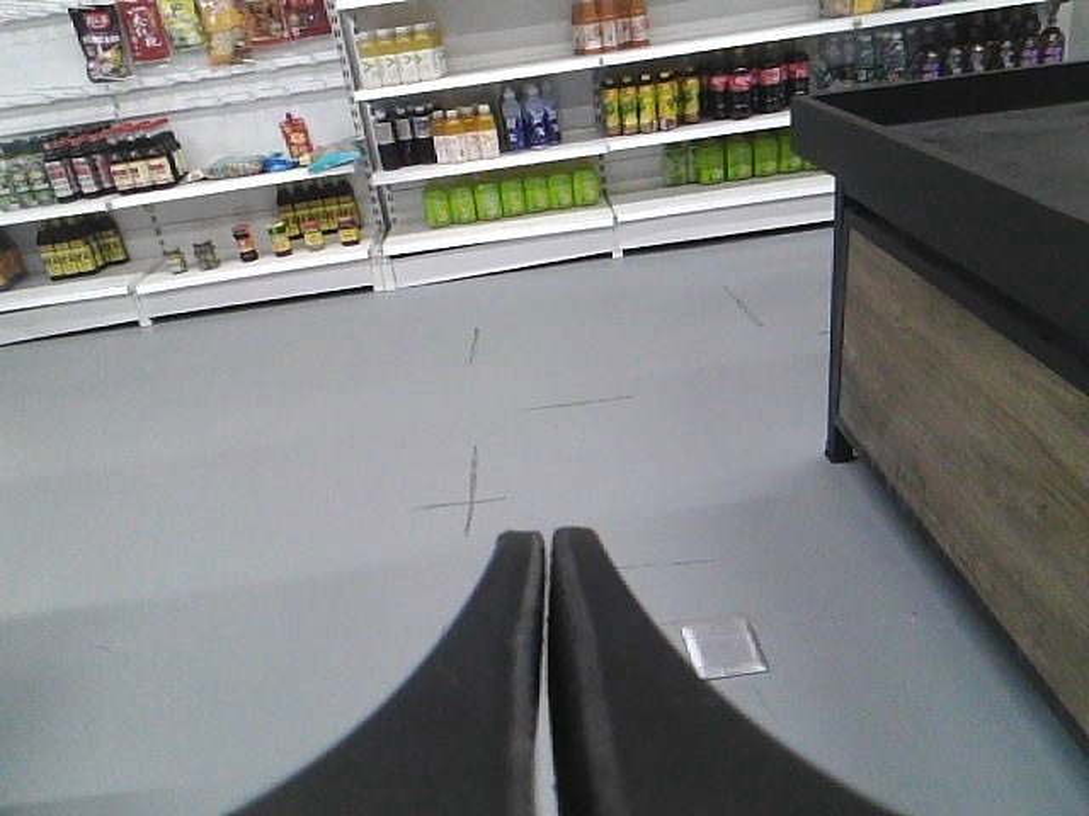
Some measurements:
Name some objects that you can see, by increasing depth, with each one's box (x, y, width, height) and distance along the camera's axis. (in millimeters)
black and wood counter: [793, 63, 296, 673]; 1196 mm
white metal shelf: [383, 204, 231, 53]; 3298 mm
green bottle: [449, 184, 27, 40]; 3300 mm
green bottle: [548, 172, 27, 37]; 3303 mm
green bottle: [752, 131, 27, 46]; 3304 mm
green bottle: [524, 175, 26, 39]; 3305 mm
green bottle: [572, 167, 29, 40]; 3306 mm
green bottle: [425, 185, 28, 43]; 3307 mm
green bottle: [500, 177, 27, 41]; 3313 mm
green bottle: [725, 134, 29, 48]; 3325 mm

